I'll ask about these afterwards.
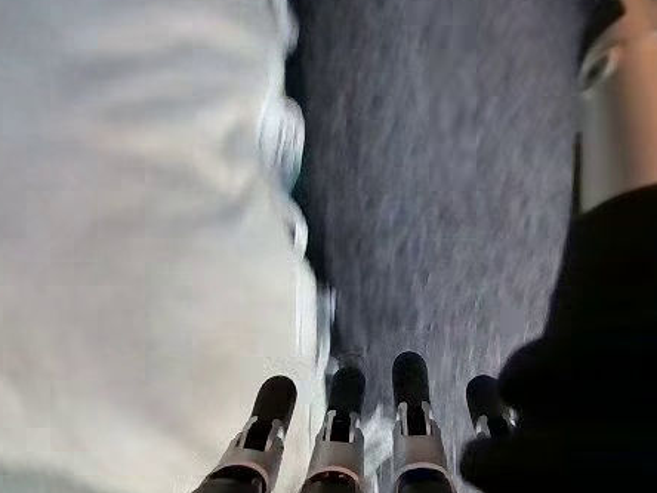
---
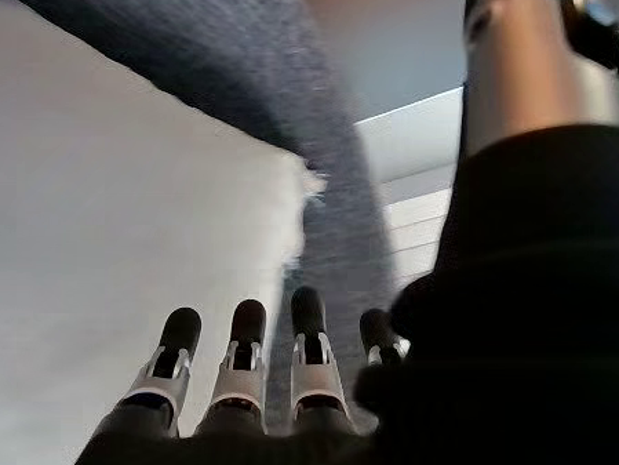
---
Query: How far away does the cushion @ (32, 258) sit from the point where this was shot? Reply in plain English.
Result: The cushion @ (32, 258) has a depth from the camera of 23.4 cm.
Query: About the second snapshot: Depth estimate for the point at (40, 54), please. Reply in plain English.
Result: In camera coordinates, the point at (40, 54) has a depth of 29.4 cm.
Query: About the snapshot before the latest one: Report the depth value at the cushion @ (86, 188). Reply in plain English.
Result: The cushion @ (86, 188) sits 19.3 cm from the camera.
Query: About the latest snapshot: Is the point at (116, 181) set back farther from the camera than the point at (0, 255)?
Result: yep
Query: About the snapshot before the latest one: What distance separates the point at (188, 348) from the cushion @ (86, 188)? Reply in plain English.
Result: distance from the point at (188, 348) to the cushion @ (86, 188) is roughly 7.4 cm
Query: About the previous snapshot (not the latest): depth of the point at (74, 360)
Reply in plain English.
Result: The point at (74, 360) sits 20.7 cm from the camera.
